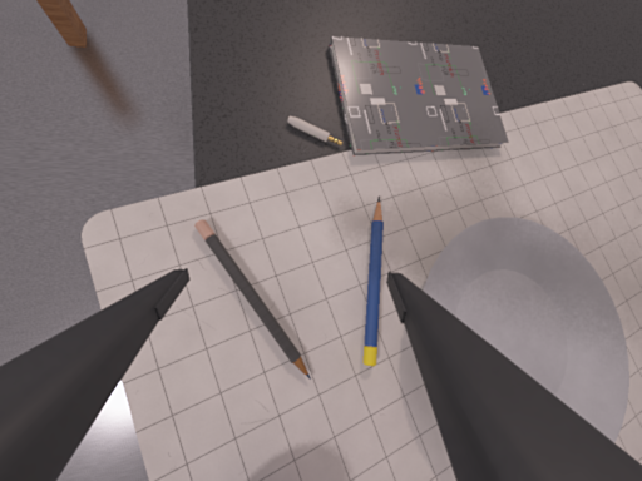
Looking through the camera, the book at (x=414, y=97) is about 278 mm away.
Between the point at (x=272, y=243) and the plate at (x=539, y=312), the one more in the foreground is the point at (x=272, y=243).
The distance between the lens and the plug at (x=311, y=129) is 247 mm.
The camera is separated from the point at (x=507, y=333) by 255 mm.
